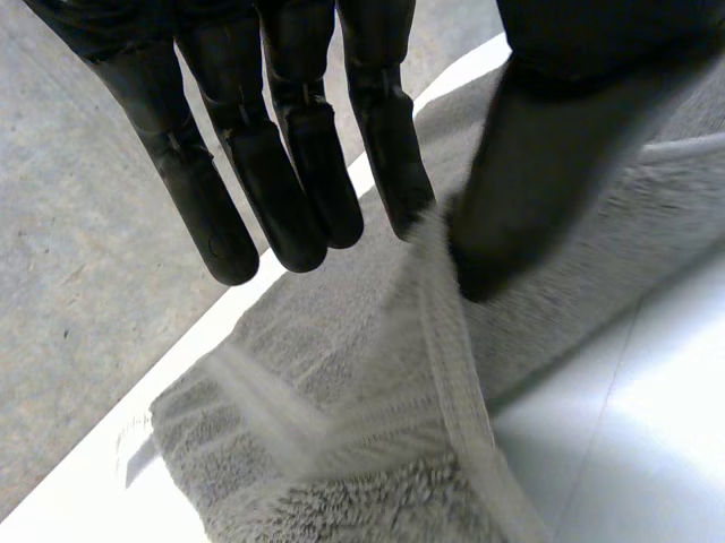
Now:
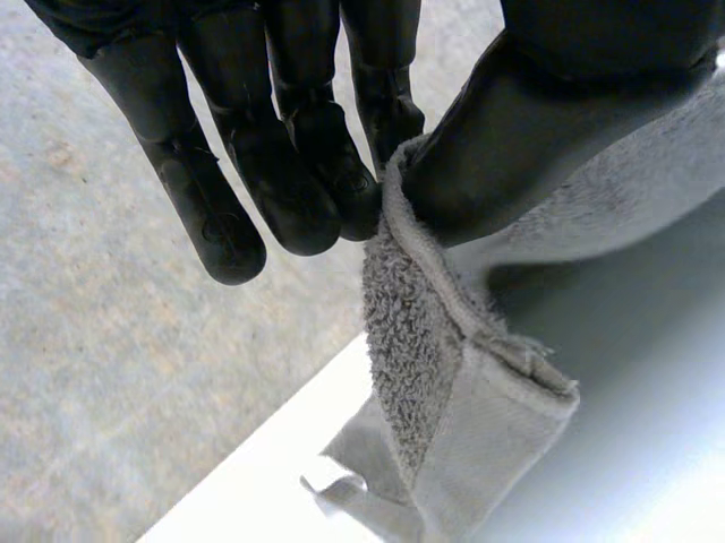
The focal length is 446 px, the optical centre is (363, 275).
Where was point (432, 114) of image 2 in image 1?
hidden
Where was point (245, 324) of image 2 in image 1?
[52, 320]
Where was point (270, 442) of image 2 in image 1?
[91, 450]
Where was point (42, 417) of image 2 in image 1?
out of view
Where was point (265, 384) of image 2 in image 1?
[88, 385]
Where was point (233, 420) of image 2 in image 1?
[50, 432]
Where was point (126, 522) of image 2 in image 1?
out of view
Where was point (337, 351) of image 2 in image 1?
[175, 337]
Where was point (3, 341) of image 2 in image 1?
out of view
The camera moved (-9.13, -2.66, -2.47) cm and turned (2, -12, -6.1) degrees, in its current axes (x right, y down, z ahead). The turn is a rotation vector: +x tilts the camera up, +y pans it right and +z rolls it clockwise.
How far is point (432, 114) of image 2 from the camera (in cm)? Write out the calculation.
Same point in image 1: hidden, so can't triangulate
Estimated depth ≈ 73.0 cm
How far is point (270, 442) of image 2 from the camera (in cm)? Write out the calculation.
Same point in image 1: (91, 450)
Lens distortion: small
Corrected for the turn = (91, 450) rotated by (-2, 12, 6.1) degrees = (188, 427)
Shift in x = 188 - 270 = -82 px
Pixels from centre = 188 - 363 = -175 px
Depth = (focal length × move right - pixels from centre × move ahead) / shift = (446 × (-9.13) - (-175) × (-2.47)) / (-82) = (-4071.98 - 432.25) / (-82) = -4504.23 / (-82) = 54.9 cm
